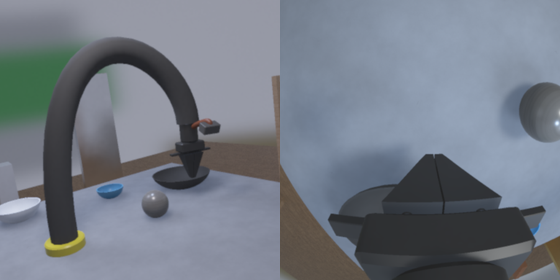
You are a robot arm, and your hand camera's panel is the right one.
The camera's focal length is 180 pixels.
What left-right shift would put the TCP in line with the ball in cm?
Answer: 11.2 centimetres right.
How far must the end effector move forward until its tips are level with the ball in cm?
Answer: 0.9 centimetres.
In the image, to point at the ball, up or down for the end effector?
Answer: Up.
